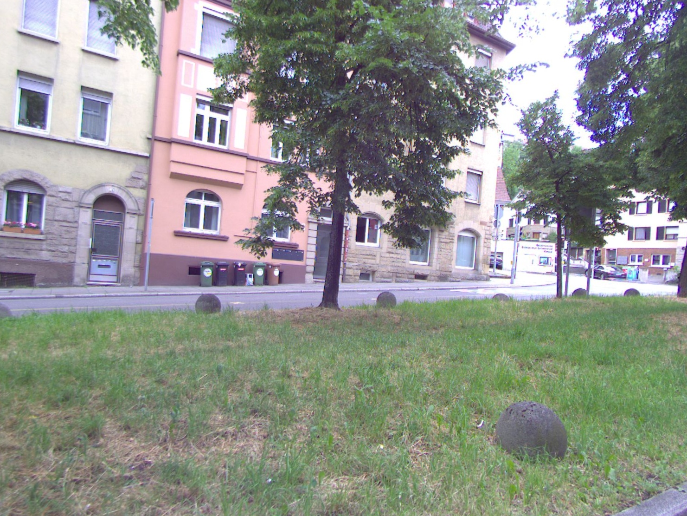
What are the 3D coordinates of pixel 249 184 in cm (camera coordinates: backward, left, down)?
(-1878, 390, -291)

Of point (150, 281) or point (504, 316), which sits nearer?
point (504, 316)

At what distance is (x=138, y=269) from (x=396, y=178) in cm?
1157

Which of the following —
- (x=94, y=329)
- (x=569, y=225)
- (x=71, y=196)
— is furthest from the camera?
(x=71, y=196)

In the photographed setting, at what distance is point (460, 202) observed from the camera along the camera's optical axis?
83.8 feet

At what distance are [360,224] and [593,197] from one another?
14.4m

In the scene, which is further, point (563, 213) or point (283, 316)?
point (563, 213)

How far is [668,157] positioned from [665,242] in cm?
5134

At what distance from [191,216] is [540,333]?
59.1ft

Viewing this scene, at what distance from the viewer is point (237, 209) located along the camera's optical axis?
60.7ft

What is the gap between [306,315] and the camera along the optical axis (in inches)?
305

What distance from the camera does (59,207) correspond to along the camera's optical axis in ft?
49.3

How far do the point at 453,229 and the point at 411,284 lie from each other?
6.21 metres

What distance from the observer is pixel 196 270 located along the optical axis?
17981 mm

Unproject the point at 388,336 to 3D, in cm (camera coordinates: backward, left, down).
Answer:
(-620, -60, 102)

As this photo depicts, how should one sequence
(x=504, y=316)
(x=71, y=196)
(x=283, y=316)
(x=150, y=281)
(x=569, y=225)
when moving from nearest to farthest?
(x=283, y=316) → (x=504, y=316) → (x=569, y=225) → (x=71, y=196) → (x=150, y=281)

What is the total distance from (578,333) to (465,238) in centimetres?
1971

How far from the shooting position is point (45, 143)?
14766 millimetres

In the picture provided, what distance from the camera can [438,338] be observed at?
638 centimetres

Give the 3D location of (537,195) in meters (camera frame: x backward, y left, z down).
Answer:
(-12.40, -5.11, -1.59)

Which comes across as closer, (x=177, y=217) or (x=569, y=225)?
(x=569, y=225)

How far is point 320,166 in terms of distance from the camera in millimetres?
7158

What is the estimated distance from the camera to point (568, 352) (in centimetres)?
598
